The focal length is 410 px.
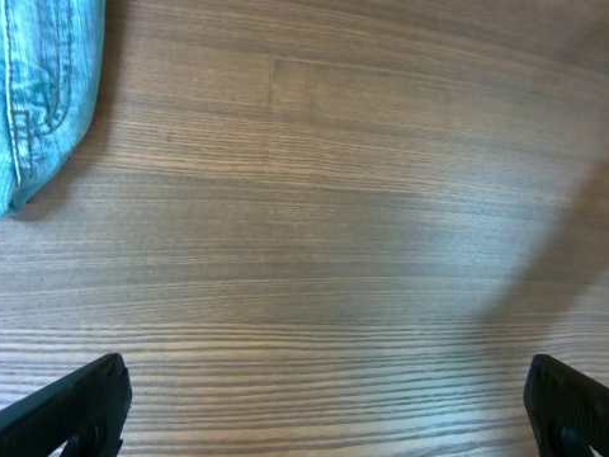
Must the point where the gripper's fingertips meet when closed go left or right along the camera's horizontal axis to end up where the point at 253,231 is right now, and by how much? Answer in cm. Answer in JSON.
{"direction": "left", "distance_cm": 4.7}

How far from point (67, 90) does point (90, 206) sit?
8.2 centimetres

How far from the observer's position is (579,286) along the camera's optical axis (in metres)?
0.44

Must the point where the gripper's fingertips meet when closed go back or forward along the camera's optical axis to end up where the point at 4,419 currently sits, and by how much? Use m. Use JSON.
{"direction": "back", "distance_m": 0.028}

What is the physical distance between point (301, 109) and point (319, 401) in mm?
258

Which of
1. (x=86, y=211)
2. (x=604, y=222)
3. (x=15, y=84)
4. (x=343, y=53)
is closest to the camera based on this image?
(x=15, y=84)

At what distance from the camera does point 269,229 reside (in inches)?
13.71

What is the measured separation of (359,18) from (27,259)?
323mm

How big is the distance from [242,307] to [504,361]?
0.28 metres

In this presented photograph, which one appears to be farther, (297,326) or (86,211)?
(297,326)

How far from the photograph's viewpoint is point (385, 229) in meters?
0.38

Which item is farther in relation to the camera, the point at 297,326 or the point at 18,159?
the point at 297,326

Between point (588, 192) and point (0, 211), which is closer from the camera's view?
point (0, 211)

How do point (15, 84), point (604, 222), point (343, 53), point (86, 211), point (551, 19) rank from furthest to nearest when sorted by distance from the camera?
point (604, 222) > point (551, 19) > point (343, 53) > point (86, 211) > point (15, 84)

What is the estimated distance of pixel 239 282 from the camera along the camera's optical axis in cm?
34.5

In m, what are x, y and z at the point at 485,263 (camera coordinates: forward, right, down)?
(0.406, 0.183, 0.035)

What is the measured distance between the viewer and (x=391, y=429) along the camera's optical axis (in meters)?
0.39

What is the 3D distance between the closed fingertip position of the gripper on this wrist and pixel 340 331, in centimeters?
28.4

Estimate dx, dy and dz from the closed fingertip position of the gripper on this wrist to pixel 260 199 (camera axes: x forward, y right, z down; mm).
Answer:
(249, -41, -58)

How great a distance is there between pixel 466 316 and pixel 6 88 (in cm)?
41.1

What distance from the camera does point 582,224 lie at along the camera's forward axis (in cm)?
43.5

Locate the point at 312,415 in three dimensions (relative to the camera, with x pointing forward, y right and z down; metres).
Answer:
(0.371, 0.008, 0.169)

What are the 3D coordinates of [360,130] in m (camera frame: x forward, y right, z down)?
(0.362, 0.050, -0.087)

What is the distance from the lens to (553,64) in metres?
0.41

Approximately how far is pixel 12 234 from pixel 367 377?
1.012 ft

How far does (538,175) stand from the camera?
415 mm

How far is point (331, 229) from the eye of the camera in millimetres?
362
